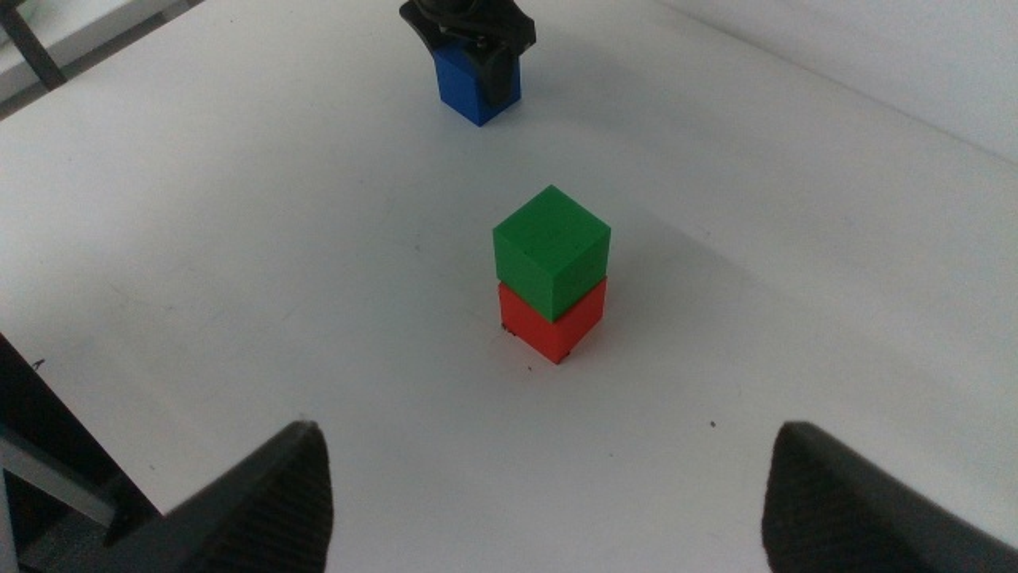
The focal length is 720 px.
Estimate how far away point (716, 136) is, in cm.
58.5
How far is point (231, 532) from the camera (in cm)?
8.2
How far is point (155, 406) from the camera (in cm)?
46.7
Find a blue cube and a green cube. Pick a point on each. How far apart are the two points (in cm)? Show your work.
Blue cube: pixel (462, 93), depth: about 58.1 cm
Green cube: pixel (552, 237), depth: about 39.9 cm
Offset across the image: about 14.3 cm
Depth offset = 58.1 - 39.9 = 18.2 cm
Total distance = sqrt(offset across the image^2 + depth offset^2) = sqrt(14.3^2 + 18.2^2) = 23.1 cm
